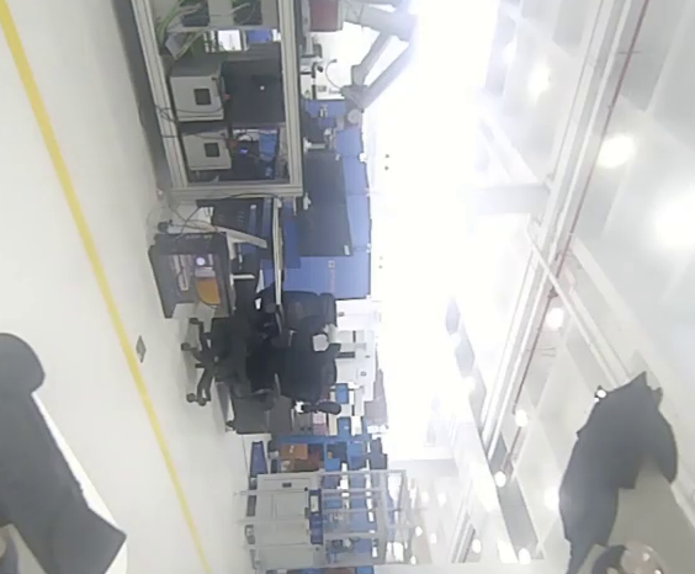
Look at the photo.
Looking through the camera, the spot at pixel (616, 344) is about 6.63 m away.
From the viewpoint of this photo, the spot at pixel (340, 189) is 3.68 m away.
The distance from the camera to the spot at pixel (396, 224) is 7.54 m.
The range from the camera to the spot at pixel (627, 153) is 6.48 m.
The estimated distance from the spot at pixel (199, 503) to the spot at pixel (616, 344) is 5.22 m.
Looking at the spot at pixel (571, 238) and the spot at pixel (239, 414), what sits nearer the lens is the spot at pixel (239, 414).
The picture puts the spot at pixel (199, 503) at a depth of 3.76 m.
